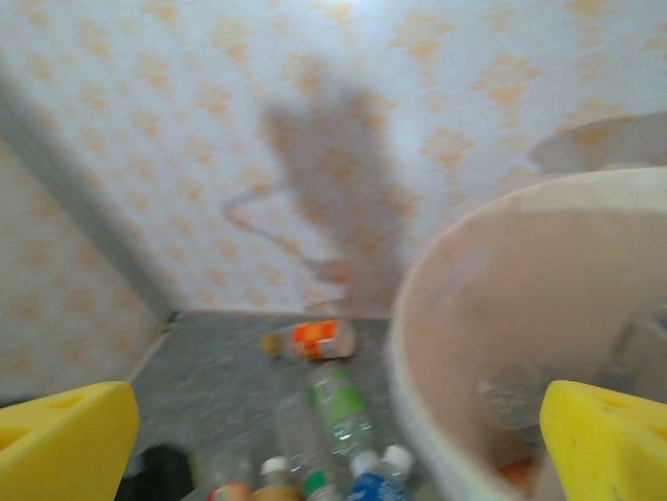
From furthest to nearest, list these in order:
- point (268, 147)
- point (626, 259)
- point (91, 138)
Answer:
1. point (91, 138)
2. point (268, 147)
3. point (626, 259)

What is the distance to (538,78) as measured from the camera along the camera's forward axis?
1.268ft

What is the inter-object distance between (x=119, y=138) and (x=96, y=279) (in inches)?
13.22

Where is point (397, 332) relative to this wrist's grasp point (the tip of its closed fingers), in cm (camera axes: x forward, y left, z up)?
(16.6, -3.8, -1.9)

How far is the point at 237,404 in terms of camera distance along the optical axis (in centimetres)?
65.3

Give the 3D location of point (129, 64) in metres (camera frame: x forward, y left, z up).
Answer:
(0.554, 0.285, 0.251)

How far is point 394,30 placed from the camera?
16.03 inches

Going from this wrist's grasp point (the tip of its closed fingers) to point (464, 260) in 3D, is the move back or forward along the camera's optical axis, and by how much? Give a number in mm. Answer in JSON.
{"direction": "forward", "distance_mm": 229}

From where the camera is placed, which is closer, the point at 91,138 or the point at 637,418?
the point at 637,418

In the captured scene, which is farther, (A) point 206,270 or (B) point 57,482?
(A) point 206,270

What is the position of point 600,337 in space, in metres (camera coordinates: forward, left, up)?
(0.360, -0.235, -0.081)

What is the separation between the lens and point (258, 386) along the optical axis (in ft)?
2.186

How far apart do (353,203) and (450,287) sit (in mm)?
274

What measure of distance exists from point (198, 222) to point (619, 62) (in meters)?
0.630

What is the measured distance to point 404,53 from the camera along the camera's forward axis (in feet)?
1.369

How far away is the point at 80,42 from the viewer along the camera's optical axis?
560mm

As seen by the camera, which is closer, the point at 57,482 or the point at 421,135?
the point at 57,482

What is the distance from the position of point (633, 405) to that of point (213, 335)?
816 millimetres

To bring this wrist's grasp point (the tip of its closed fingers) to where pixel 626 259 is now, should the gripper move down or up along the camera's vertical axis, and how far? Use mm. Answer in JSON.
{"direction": "up", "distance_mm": 26}

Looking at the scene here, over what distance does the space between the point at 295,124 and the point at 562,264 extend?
0.347 meters

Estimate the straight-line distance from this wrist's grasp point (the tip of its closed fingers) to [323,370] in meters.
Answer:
0.499

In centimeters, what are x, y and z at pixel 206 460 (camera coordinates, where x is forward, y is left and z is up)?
(58.9, 19.1, -31.1)

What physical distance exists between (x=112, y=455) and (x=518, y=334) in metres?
0.367

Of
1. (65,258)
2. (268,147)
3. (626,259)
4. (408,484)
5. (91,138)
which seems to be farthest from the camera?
(65,258)

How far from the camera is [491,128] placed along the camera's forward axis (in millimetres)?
433

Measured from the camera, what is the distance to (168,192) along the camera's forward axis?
0.702m

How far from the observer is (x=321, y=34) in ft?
1.429
